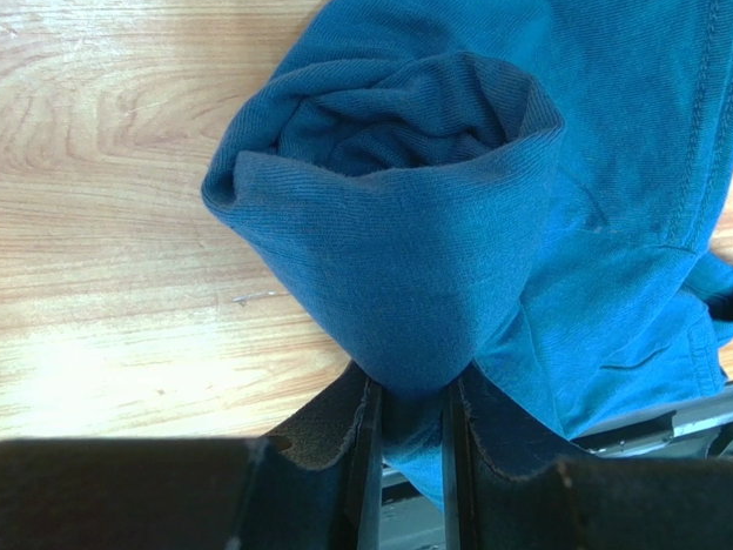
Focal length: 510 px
Is the spot at pixel (69, 357) nearer than 0.09 m to the camera or not? No.
i need the depth for the spot at pixel (417, 462) 0.136 m.
How far would I have to move to get from the spot at pixel (618, 336) to the spot at pixel (417, 462) in a straight line? 0.094 m.
the depth at the spot at pixel (399, 259)? 0.101 m.
